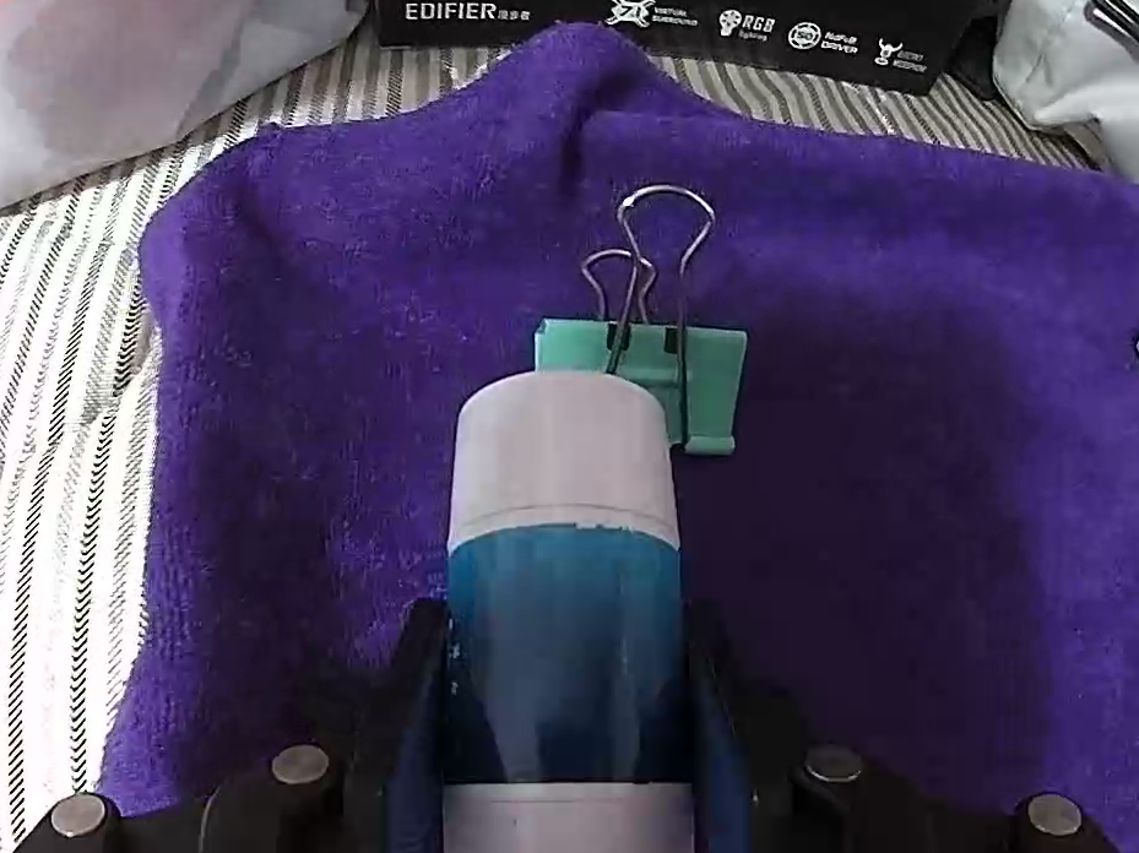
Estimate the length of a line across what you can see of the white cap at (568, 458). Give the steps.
True size ≈ 3.2 cm
Endpoints: (455, 461), (668, 457)
Size in pixels = √((668 − 455)² + (461 − 457)²) = 213 px
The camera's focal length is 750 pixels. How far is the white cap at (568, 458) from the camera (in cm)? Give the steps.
Depth = focal length × true size / size in pixels = 750 × 3.2 / 213 = 11.3 cm
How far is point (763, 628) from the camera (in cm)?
14.1
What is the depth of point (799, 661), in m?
0.139
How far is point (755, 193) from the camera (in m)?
0.171
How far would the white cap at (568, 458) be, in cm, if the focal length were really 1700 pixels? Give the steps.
Depth = focal length × true size / size in pixels = 1700 × 3.2 / 213 = 25.5 cm
